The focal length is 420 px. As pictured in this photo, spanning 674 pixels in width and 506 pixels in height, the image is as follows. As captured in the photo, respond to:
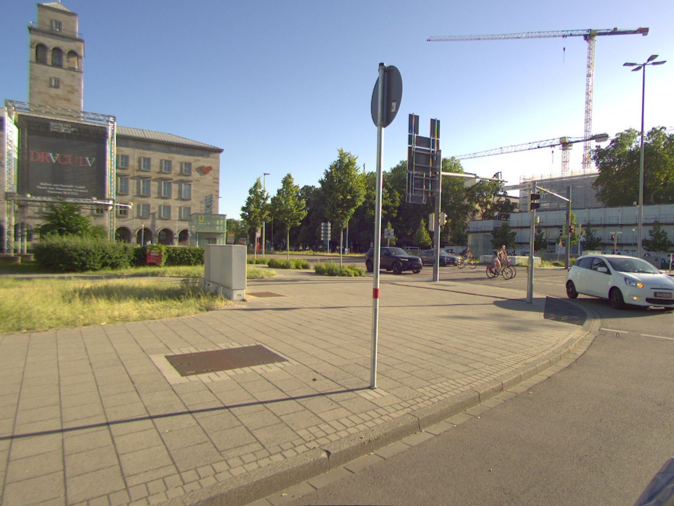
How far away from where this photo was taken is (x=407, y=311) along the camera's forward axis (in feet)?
30.6

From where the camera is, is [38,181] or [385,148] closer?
[385,148]

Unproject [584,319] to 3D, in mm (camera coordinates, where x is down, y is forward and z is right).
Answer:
(1447, 9349, 5629)

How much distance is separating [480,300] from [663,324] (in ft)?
14.3

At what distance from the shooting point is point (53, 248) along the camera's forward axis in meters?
20.7

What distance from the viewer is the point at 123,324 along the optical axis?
6787mm

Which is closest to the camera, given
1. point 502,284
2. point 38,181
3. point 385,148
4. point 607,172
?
point 385,148

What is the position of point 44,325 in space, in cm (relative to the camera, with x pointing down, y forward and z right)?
(106, 655, -449)

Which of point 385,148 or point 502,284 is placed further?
point 502,284

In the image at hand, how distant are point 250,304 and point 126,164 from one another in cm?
7687

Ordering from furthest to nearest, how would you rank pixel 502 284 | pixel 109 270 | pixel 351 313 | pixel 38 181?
1. pixel 38 181
2. pixel 109 270
3. pixel 502 284
4. pixel 351 313

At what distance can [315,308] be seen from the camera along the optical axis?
30.7 ft

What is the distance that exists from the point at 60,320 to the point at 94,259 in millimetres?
15751

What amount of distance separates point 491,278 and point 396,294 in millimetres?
10660

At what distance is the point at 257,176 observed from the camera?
34536 millimetres

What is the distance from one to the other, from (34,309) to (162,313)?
2.17 m

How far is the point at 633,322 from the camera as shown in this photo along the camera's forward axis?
9003mm

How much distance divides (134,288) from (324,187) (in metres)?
13.0

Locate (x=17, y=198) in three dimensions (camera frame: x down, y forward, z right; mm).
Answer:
(-2911, 23720, -17731)

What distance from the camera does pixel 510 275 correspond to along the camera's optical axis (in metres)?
22.9

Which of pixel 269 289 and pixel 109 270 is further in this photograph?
pixel 109 270

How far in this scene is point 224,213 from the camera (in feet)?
131

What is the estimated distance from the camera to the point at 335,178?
21.7 metres
